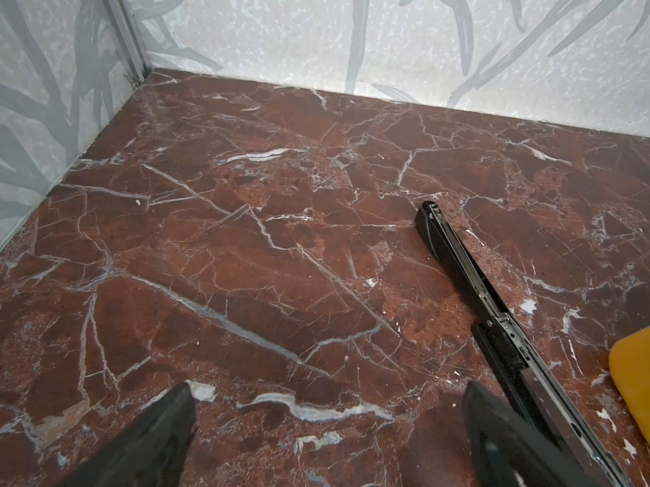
Measured from the camera, point [80, 235] is 28.9 centimeters away.
Of point [103, 22] and point [30, 226], the one in front from the camera's view is point [30, 226].
The Euclidean distance from point [392, 113] to point [30, 226] measures 50.7 centimeters.
Out of point [392, 113] and point [30, 180], the one further from the camera is point [392, 113].
